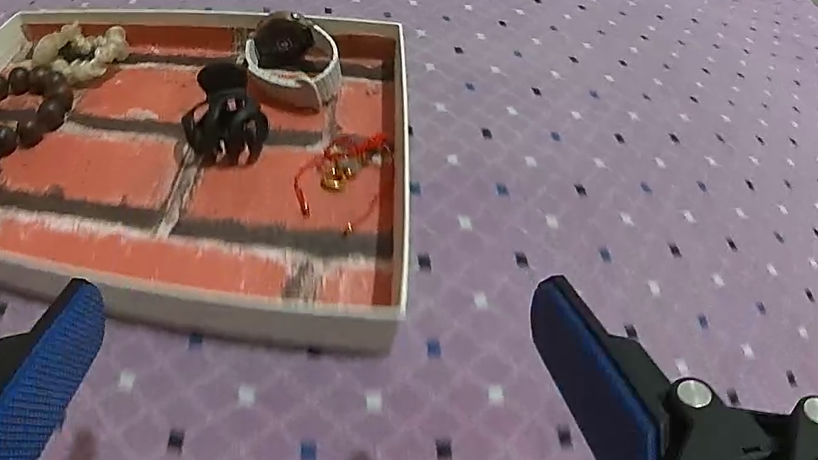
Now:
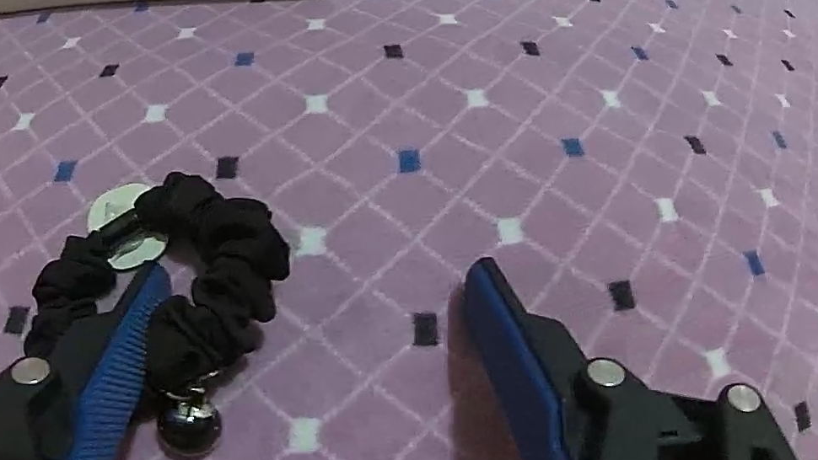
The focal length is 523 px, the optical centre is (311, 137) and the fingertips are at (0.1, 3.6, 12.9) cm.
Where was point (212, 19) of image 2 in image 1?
[272, 379]
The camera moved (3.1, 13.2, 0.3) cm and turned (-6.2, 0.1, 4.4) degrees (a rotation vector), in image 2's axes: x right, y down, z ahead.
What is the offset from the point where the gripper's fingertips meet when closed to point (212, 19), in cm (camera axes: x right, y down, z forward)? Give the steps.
In image 1: (272, 379)
Lens distortion: too large to triangulate
Estimated depth: about 21.1 cm
Right of the camera: about -4.1 cm
Down from the camera: about -4.9 cm
From the fingertips = (right, down, depth) - fingertips = (-4.1, -4.9, 21.1) - (0.1, 3.6, 12.9) = (-4.2, -8.5, 8.2) cm
Between the fingers? no
